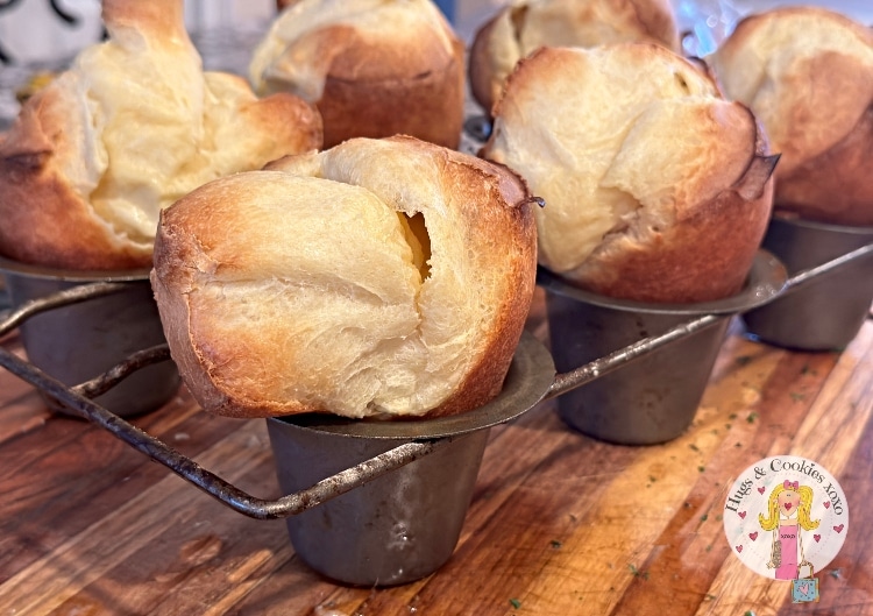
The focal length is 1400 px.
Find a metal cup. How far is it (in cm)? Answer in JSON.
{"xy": [402, 495], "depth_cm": 40.4}
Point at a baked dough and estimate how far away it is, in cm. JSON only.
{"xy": [347, 281], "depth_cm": 37.9}
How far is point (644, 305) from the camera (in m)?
0.473
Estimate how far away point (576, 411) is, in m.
0.504
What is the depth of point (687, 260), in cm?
46.9
